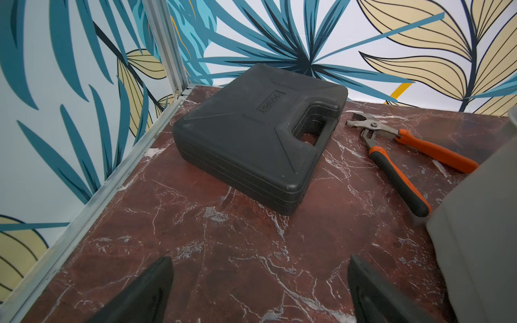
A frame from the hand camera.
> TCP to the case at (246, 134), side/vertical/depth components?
1.4 centimetres to the left, 1.3 centimetres up and 15.3 centimetres forward in the hand's frame.
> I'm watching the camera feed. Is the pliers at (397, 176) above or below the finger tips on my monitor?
The pliers at (397, 176) appears above the finger tips in the image.
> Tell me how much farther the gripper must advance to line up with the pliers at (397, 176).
Looks like 14.8 centimetres.
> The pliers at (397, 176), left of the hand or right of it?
Going by the photo, right.
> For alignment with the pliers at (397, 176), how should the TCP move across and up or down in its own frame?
To center the pliers at (397, 176) on the tool axis, the gripper moves 19.0 centimetres to the right and 4.2 centimetres down.
